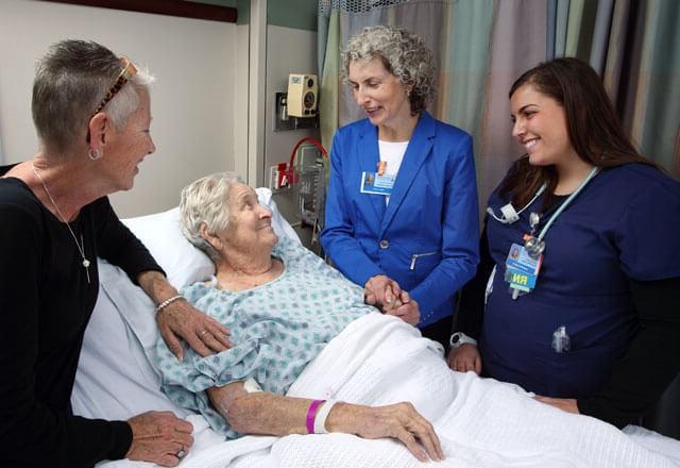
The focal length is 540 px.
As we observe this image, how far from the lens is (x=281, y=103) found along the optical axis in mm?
2584

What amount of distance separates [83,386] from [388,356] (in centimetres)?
76

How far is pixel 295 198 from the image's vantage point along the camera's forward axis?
2795mm

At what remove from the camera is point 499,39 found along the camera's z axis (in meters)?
2.14

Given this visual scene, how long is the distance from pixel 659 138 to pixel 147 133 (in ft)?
5.49

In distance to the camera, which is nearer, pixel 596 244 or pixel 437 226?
pixel 596 244

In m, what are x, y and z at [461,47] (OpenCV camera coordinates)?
(0.51, -0.78, 2.28)

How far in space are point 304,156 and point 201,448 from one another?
175 cm

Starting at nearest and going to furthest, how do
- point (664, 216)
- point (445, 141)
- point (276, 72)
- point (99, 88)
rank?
1. point (99, 88)
2. point (664, 216)
3. point (445, 141)
4. point (276, 72)

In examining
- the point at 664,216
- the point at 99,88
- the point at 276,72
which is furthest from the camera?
the point at 276,72

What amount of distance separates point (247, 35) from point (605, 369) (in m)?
1.93

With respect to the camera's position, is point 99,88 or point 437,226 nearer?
point 99,88

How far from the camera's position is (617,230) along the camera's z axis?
4.62 ft

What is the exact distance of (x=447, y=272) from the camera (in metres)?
1.85

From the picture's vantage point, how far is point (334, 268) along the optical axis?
1.97 m

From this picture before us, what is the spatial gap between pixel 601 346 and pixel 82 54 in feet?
4.78

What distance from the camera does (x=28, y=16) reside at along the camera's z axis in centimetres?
174

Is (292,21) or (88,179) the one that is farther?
(292,21)

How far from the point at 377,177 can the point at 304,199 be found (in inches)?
34.6

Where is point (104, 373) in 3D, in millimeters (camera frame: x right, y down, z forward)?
(-587, 348, 1357)

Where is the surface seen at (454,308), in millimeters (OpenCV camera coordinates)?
(442, 290, 2107)

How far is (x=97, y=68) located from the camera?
3.39ft

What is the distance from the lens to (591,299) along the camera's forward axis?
4.87 ft
